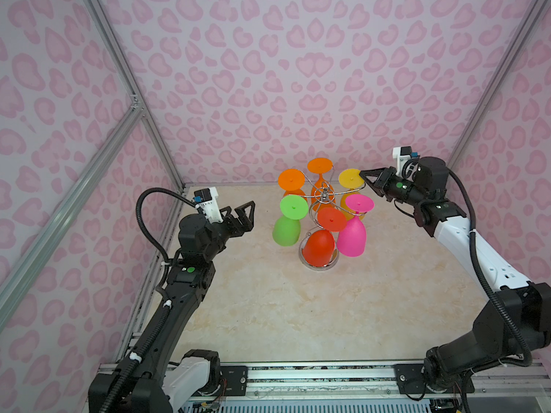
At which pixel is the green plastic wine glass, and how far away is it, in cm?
(293, 208), 71.3 cm
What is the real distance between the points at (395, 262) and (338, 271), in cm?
21.0
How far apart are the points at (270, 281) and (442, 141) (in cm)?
87.1
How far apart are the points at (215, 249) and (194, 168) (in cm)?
67.0
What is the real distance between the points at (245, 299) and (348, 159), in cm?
69.2
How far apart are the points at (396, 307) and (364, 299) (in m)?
0.101
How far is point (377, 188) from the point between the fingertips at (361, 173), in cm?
9.7
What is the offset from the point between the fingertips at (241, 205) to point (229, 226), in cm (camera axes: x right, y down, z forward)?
-1.2, 5.4, -8.7
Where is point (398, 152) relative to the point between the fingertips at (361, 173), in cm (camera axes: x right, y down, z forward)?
8.8, -4.9, -4.9
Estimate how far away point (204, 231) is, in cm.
58.3
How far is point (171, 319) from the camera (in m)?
0.482
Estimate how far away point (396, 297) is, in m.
0.903
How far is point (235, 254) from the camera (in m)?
1.005
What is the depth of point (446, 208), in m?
0.603
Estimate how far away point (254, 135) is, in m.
1.077
